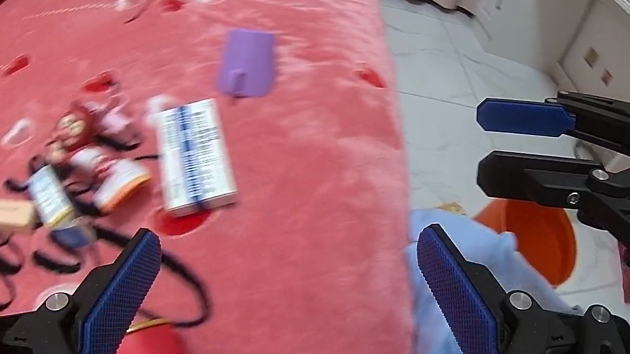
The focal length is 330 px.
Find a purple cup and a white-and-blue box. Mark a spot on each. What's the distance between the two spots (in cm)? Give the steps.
Purple cup: pixel (247, 63), depth ≈ 35.2 cm
White-and-blue box: pixel (196, 157), depth ≈ 28.3 cm
Difference in the image plane ≈ 10.6 cm
Depth difference = 35.2 − 28.3 = 6.9 cm
Straight-line distance = √(difference in the image plane² + depth difference²) = √(10.6² + 6.9²) = 12.6 cm
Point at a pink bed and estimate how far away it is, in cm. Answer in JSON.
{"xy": [300, 2], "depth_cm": 53.4}
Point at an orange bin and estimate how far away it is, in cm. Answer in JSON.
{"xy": [532, 239], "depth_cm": 55.7}
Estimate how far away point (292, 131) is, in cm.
33.7
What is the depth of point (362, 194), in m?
0.306
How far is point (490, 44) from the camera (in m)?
1.498
